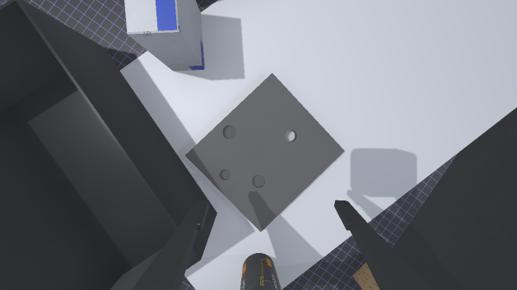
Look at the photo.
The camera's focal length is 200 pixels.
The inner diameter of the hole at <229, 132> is 1.3 centimeters.
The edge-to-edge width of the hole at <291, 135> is 1.2 centimeters.
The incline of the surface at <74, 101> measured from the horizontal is 0°.
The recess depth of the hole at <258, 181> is 0.3 centimeters.
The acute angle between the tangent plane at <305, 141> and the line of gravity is 90°.
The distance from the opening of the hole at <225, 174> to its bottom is 0.4 centimeters.
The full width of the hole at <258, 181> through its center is 1.3 centimeters.
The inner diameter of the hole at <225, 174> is 1.0 centimeters.
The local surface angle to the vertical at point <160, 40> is 0°.
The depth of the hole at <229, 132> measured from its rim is 0.4 centimeters.
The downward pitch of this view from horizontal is 84°.
